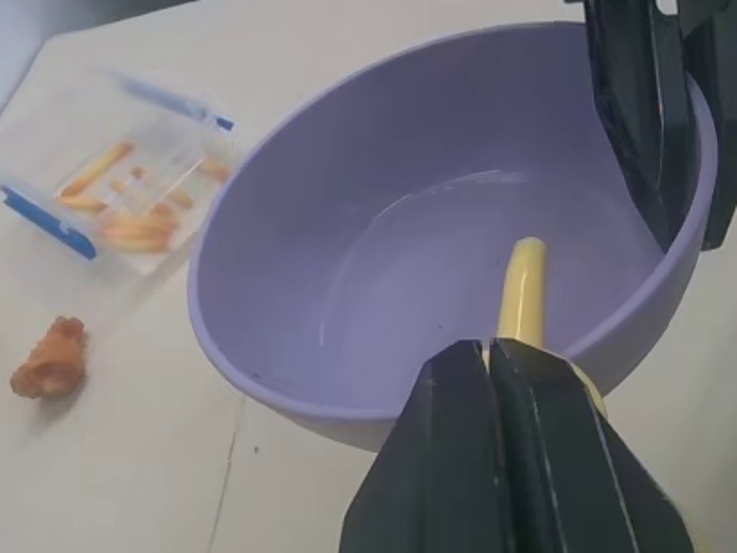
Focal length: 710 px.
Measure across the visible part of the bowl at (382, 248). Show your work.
Physical size ≈ 12.2 cm
Opposite edges: (189, 294), (715, 170)
Apparent size = √((715 - 189)² + (294 - 170)²) = 540 px
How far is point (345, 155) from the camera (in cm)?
21.9
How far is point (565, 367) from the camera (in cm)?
7.9
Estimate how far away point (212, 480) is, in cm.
36.3
